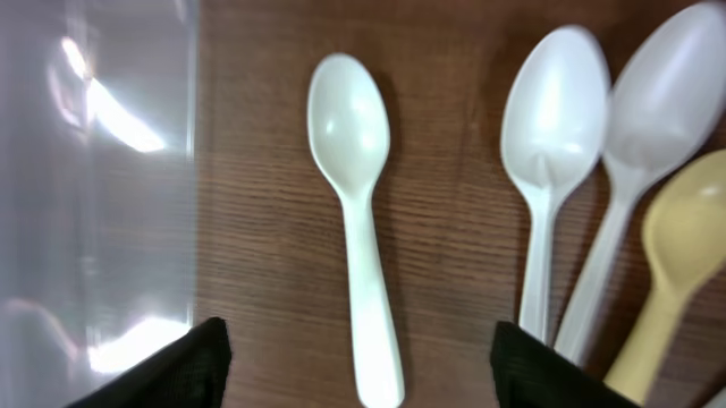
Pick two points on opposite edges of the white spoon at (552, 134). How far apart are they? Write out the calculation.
Actual size ≈ 12.0 cm
Opposite edges: (519, 316), (572, 26)
Size in pixels = √((572 − 519)² + (316 − 26)²) = 295 px
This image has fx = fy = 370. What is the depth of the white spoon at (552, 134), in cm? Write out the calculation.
Distance from the camera = focal length × actual size / size in pixels = 370 × 12.0 / 295 = 15.1 cm
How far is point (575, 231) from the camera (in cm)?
15.6
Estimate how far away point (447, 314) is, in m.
0.168
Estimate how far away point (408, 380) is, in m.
0.176
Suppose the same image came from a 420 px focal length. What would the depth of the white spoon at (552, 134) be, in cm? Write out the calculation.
Distance from the camera = focal length × actual size / size in pixels = 420 × 12.0 / 295 = 17.1 cm
